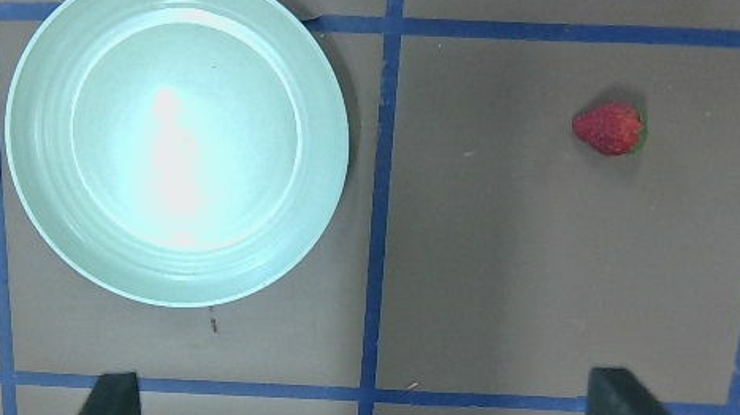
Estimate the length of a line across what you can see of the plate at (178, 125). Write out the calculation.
True span ~ 19.6 cm
Edges: (5, 136), (347, 136)
Span in the image = 347 - 5 = 342 px
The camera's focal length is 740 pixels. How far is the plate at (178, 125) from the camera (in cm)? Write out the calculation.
Depth = focal length * true span / span in the image = 740 * 19.6 / 342 = 42.4 cm
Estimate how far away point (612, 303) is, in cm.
46.8
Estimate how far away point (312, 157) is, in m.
0.436
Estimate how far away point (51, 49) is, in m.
0.417
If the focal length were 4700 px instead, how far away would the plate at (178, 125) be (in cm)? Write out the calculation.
Depth = focal length * true span / span in the image = 4700 * 19.6 / 342 = 269.4 cm
